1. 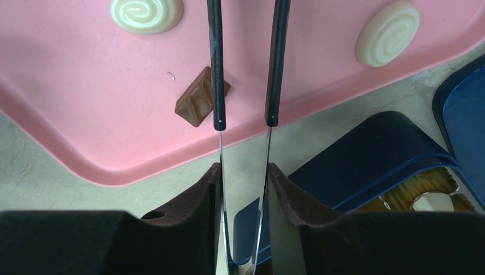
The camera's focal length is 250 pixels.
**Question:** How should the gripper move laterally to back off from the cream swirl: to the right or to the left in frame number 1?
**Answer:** right

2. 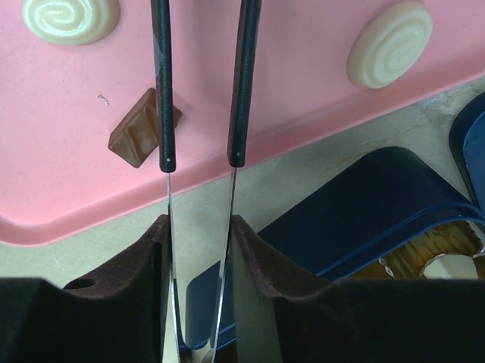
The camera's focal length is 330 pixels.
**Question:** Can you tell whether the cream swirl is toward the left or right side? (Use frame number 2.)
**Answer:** left

